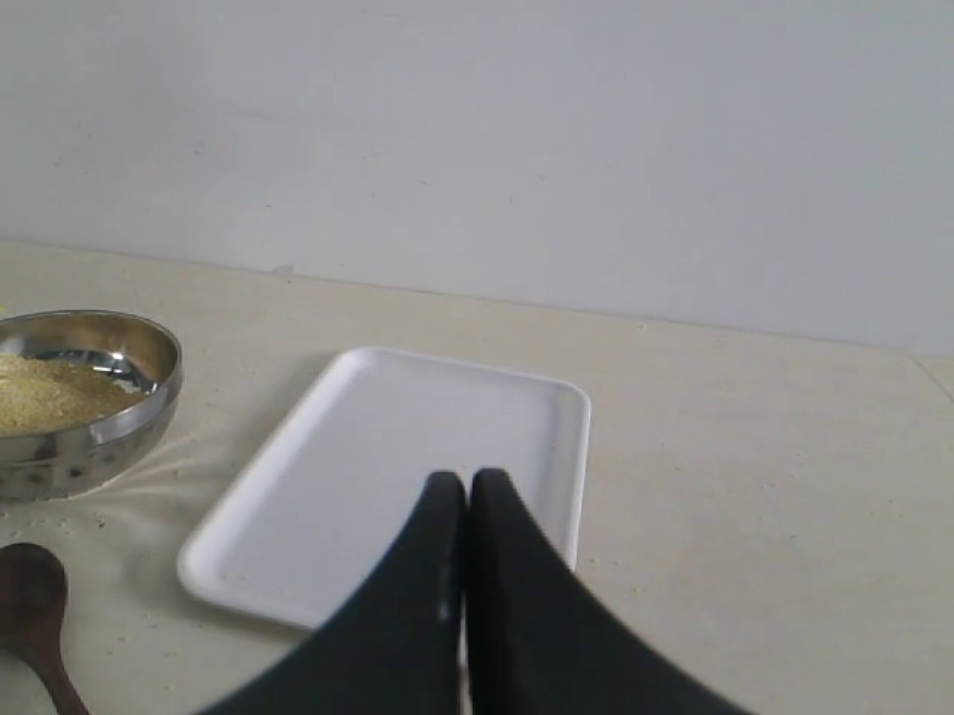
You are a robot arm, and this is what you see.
<question>Swinging the camera right or left would put the white tray @ [322, 499] closer to the centre of view. Which is it?</question>
<answer>Left</answer>
<question>From the middle of the image, which direction, left or right, should a sideways sweep go so that it meets the steel bowl @ [48, 465] on its way to the border?</question>
<answer>Left</answer>
